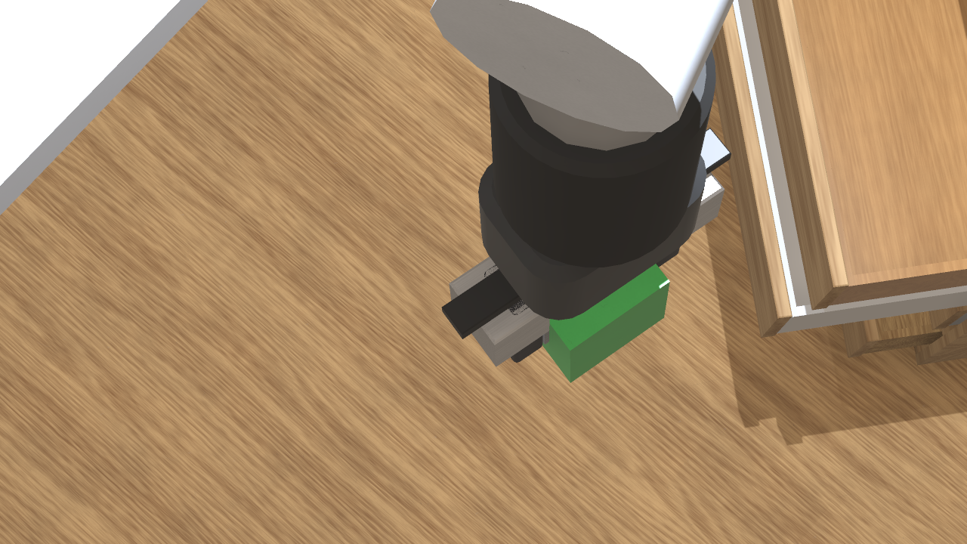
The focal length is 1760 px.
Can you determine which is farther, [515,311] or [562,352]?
[562,352]

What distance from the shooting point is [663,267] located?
69.17 inches

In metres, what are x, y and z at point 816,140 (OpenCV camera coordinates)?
(0.255, -0.101, 1.353)

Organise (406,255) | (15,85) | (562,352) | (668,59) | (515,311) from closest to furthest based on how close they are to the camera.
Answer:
(668,59) → (515,311) → (562,352) → (15,85) → (406,255)

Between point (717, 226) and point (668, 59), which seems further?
point (717, 226)

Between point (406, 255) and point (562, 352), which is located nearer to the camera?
point (562, 352)

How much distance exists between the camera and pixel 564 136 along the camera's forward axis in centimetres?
48.3

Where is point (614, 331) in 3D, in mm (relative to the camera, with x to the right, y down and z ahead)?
(49, 22, 657)

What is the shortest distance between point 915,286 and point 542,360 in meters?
0.452

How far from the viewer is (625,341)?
2.239 ft

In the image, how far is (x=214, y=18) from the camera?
1.812m

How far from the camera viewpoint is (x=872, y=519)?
5.590 feet

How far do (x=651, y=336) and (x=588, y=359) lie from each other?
3.548 ft

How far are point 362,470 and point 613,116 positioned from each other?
1.306 meters

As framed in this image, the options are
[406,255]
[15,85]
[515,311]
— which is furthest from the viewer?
[406,255]

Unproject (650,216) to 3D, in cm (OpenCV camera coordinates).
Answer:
(4.9, -1.6, 52.4)

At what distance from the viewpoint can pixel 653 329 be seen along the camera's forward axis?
5.720ft

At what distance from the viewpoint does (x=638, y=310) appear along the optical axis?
2.141 ft

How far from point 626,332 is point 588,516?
1.056 m

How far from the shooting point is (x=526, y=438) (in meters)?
1.720

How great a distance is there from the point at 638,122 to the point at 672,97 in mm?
27

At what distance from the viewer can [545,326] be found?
626 millimetres

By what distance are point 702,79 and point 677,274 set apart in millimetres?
1272
